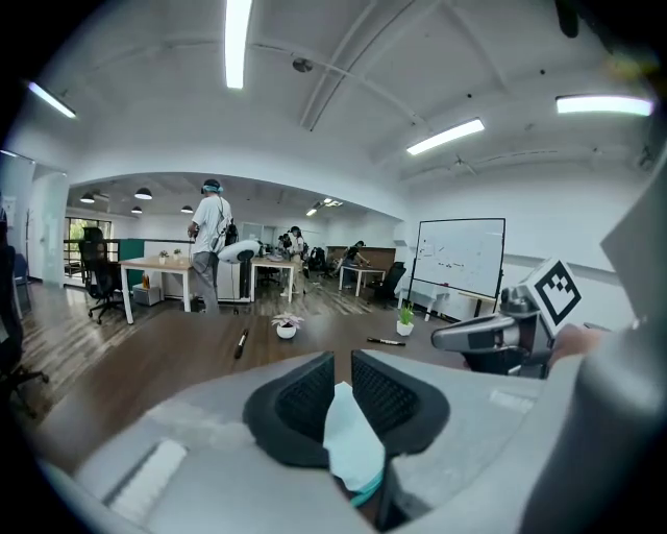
> What depth does the camera see point (220,169) at?
a) 1.03 metres
b) 0.58 metres
c) 3.33 metres
d) 1.86 metres
d)
> Work out whether point (473,248) or point (212,234) is the more distant one.
a) point (212,234)
b) point (473,248)
b)
> Which lies at a shorter distance from the camera: point (313,232) or point (300,289)?
a) point (313,232)
b) point (300,289)
b)
